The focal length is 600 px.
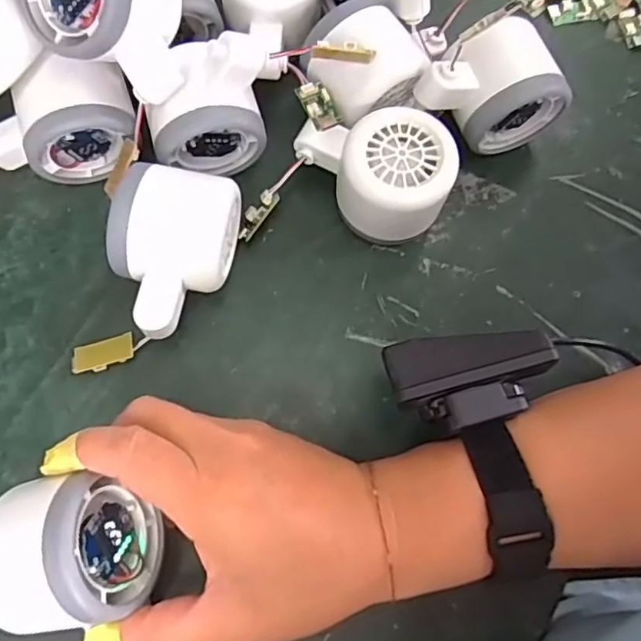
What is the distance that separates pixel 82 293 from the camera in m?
0.32

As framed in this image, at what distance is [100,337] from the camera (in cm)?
31.7

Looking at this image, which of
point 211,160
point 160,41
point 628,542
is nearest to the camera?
point 628,542

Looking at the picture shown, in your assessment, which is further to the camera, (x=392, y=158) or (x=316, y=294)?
(x=316, y=294)

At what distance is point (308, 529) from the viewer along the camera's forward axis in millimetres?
237

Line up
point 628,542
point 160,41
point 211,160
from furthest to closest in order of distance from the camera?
1. point 211,160
2. point 160,41
3. point 628,542

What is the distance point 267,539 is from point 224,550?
16 mm

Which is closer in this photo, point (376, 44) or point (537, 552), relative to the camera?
point (537, 552)

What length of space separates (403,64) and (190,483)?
0.747ft

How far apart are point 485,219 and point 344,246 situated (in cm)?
8.3

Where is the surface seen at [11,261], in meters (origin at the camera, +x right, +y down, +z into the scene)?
(-0.169, -0.032, 0.324)

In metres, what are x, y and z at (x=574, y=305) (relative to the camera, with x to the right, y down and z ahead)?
(0.138, -0.009, 0.333)

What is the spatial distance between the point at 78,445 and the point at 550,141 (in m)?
0.30

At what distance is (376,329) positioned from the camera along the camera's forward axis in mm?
326

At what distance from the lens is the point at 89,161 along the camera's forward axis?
32.7 centimetres

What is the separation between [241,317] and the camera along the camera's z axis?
0.33m

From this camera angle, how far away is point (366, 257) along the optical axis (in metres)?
0.34

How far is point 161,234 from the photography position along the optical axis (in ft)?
0.93

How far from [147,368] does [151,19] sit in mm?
175

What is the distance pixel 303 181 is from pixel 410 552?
0.20 metres

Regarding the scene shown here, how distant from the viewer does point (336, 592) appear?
9.61 inches

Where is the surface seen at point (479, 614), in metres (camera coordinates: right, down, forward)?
(0.072, 0.133, 0.292)
